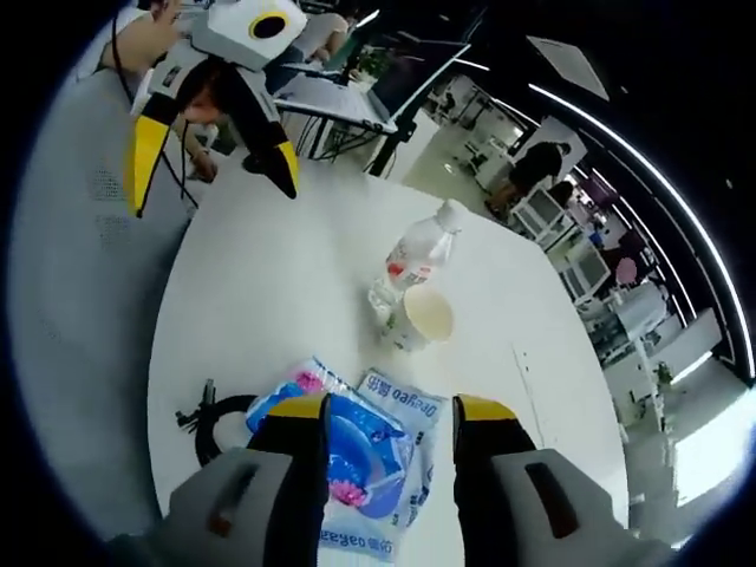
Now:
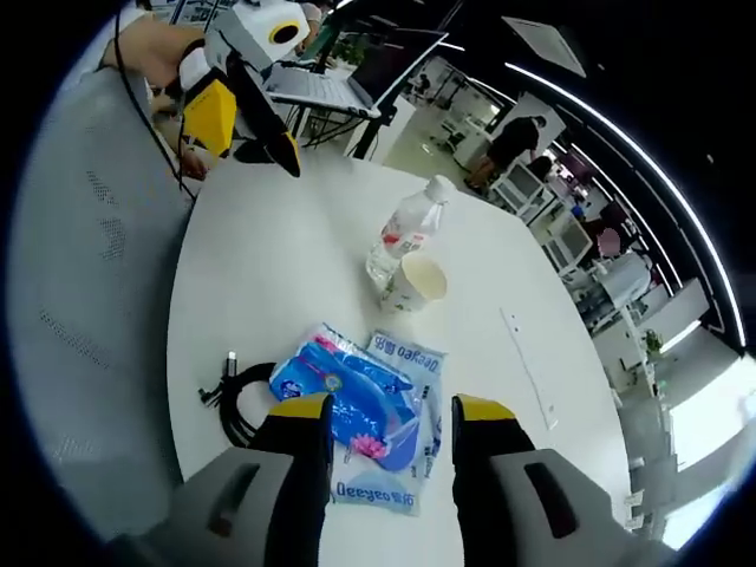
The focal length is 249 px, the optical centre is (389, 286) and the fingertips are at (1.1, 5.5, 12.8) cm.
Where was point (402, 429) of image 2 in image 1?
[385, 481]
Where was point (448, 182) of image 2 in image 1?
[462, 207]
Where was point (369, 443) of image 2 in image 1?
[348, 490]
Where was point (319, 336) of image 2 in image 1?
[306, 371]
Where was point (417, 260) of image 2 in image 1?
[421, 295]
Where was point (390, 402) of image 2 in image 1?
[375, 452]
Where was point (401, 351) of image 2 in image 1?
[396, 393]
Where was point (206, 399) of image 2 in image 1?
[182, 423]
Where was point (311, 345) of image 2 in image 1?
[290, 386]
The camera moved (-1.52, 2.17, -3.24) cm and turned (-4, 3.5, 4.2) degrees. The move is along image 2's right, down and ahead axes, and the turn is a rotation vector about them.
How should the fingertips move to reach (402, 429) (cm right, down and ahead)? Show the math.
Same point in image 1: (385, 481)
Lens distortion: too large to triangulate
Depth by eye: about 22.1 cm
Right of the camera: about 1.3 cm
Down from the camera: about 14.4 cm
Offset = (right, down, depth) - fingertips = (1.3, 14.4, 22.1) - (1.1, 5.5, 12.8) = (0.2, 8.9, 9.3) cm
Between the fingers? no
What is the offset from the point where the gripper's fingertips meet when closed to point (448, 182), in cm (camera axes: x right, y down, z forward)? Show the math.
Same point in image 1: (462, 207)
Lens distortion: small
With the camera's turn undone = (462, 207) rotated by (4, -3.5, -4.2) degrees = (441, 184)
Parallax in x = 441 - 448 = -7 px, too small to triangulate
Depth by eye: about 27.3 cm
Right of the camera: about 7.0 cm
Down from the camera: about -12.5 cm
Offset = (right, down, depth) - fingertips = (7.0, -12.5, 27.3) - (1.1, 5.5, 12.8) = (5.9, -18.0, 14.5) cm
Between the fingers? no
